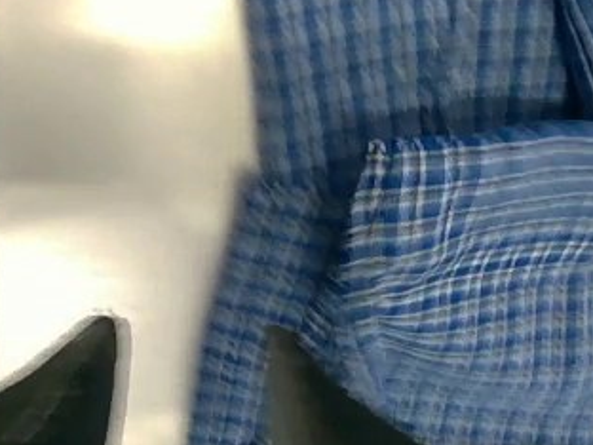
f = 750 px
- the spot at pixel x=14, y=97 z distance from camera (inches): 6.6
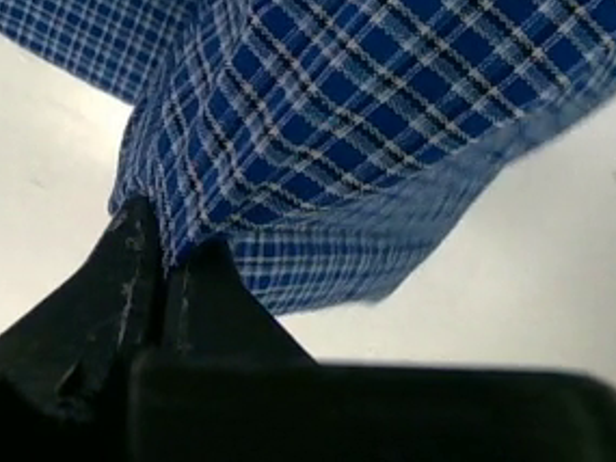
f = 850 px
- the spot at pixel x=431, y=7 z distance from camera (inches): 4.9
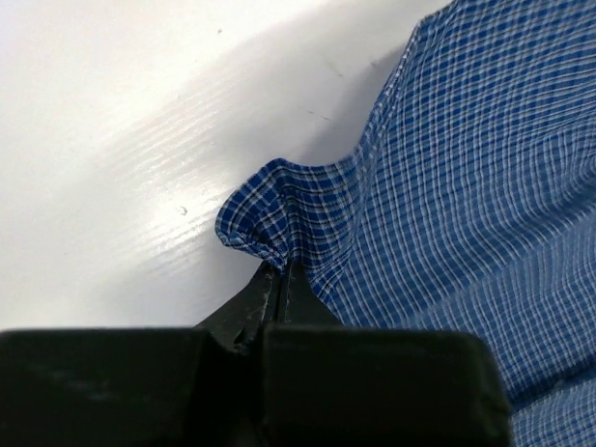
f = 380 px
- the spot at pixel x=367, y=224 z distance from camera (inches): 8.6
